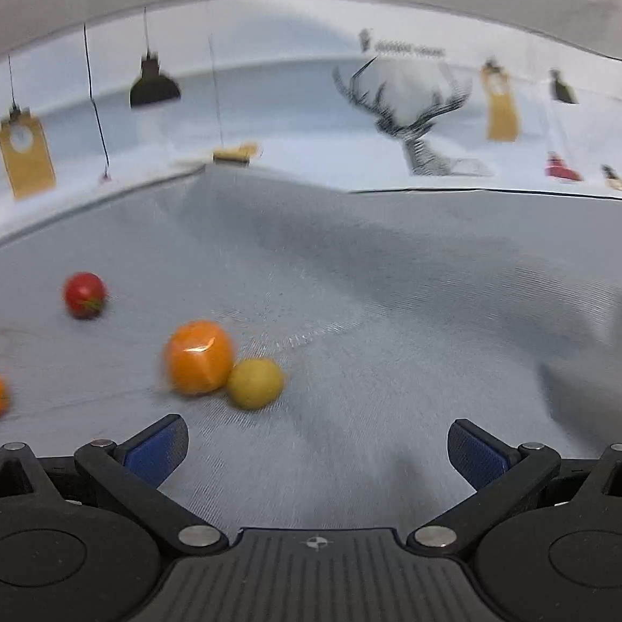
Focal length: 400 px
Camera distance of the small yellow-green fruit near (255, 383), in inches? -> 7.5
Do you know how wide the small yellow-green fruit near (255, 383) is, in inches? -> 1.1
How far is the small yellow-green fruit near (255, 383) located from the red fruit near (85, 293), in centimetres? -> 13.3
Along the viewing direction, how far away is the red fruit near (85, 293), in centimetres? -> 22.6
